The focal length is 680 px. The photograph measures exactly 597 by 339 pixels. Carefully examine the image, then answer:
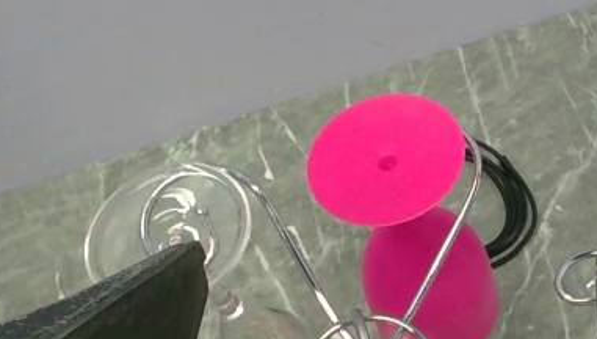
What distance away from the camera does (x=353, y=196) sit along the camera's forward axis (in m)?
0.309

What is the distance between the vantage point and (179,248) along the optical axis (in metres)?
0.144

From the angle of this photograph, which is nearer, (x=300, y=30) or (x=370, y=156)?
(x=370, y=156)

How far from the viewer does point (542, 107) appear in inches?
29.77

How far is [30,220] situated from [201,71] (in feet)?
0.742

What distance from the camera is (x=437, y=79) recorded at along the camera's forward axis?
796 millimetres

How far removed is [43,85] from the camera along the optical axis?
68.7cm

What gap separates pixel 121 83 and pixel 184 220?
441 mm

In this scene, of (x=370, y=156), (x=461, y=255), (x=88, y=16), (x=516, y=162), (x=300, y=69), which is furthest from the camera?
(x=300, y=69)

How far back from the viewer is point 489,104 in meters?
0.766

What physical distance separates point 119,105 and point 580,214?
487 millimetres

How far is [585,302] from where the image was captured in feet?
1.992

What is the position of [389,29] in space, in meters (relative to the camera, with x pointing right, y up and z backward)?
(0.106, 0.160, -0.770)

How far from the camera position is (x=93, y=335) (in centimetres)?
10.6

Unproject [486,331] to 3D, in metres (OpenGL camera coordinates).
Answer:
(0.118, -0.102, -0.411)

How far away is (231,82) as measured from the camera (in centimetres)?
75.6

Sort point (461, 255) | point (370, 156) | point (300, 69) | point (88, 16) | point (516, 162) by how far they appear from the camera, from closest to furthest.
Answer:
1. point (370, 156)
2. point (461, 255)
3. point (88, 16)
4. point (516, 162)
5. point (300, 69)

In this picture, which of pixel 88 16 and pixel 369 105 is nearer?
pixel 369 105

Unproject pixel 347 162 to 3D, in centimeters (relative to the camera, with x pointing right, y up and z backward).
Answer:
(2.4, 0.3, -32.3)

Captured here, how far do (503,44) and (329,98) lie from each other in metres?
0.232

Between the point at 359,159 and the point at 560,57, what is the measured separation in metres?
0.576

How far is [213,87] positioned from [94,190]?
0.162 meters
